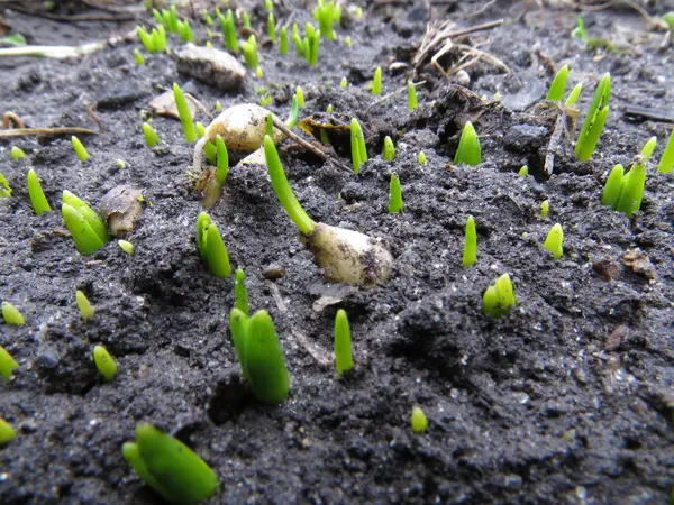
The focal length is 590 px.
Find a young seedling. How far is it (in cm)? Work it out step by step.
Pixel: (330, 239)
Edges: (264, 139), (376, 284)
Size in the image = √((376 - 264)² + (284 - 139)²) = 183 px
Actual size ≈ 4.9 cm
Distance = focal length × actual size / size in the image = 590 × 4.9 / 183 = 15.8 cm
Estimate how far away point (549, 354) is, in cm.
14.4
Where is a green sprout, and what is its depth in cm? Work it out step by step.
Pixel: (594, 120)
Edges: (581, 161), (609, 74)
Size in the image = √((609 - 581)² + (161 - 74)²) = 91 px
Actual size ≈ 2.8 cm
Distance = focal length × actual size / size in the image = 590 × 2.8 / 91 = 18.2 cm
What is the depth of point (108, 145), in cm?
22.9
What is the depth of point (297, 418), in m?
0.135
